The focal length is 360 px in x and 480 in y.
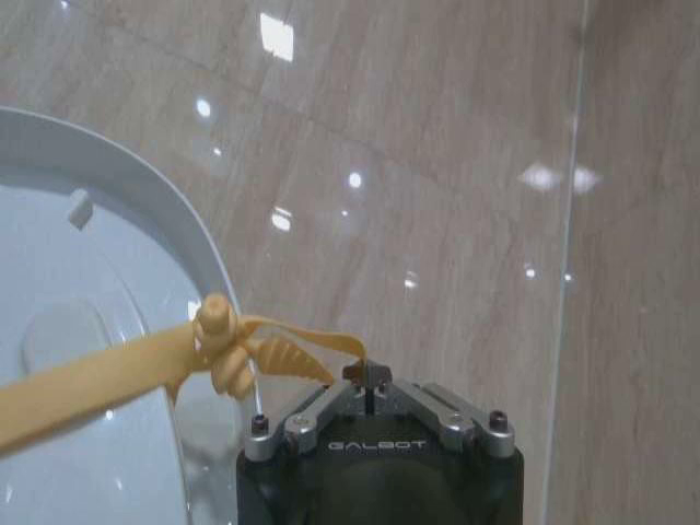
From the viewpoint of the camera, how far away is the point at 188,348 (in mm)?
153

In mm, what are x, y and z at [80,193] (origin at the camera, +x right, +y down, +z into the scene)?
(-177, -35, 227)

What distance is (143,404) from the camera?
0.144 m

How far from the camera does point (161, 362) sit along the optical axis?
0.491 ft

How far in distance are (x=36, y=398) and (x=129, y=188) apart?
0.396ft

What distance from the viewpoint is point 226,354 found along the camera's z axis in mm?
166

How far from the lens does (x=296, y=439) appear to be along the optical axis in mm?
130

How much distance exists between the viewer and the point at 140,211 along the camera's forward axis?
0.225 meters

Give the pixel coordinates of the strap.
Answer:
[120,366]

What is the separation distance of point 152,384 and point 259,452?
5.5 centimetres

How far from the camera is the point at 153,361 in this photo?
0.149m

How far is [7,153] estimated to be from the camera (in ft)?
0.723

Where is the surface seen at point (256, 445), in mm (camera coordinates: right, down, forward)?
(-35, 49, 127)

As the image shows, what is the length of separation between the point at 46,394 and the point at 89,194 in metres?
0.132
